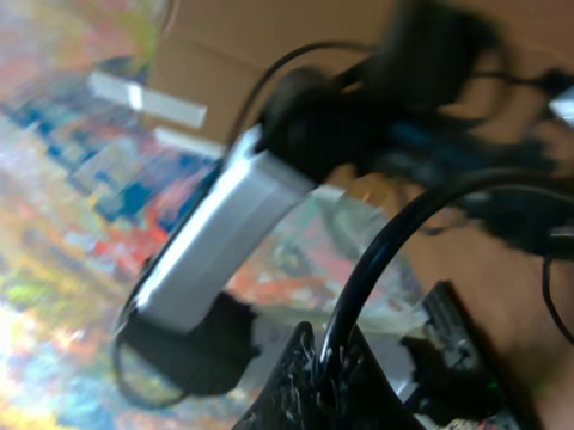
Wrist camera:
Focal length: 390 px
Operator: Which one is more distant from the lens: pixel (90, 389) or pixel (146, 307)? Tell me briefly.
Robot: Between pixel (90, 389) and pixel (146, 307), the greater distance from the camera belongs to pixel (90, 389).
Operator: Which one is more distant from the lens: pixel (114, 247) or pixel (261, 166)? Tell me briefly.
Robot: Between pixel (114, 247) and pixel (261, 166), the greater distance from the camera belongs to pixel (114, 247).
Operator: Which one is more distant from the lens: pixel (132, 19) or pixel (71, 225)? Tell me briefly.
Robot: Between pixel (132, 19) and pixel (71, 225), the greater distance from the camera belongs to pixel (71, 225).
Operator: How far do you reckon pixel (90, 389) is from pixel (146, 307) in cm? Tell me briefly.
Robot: Between pixel (90, 389) and pixel (146, 307), the distance is 129.9 cm.
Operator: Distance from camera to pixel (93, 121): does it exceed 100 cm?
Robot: no
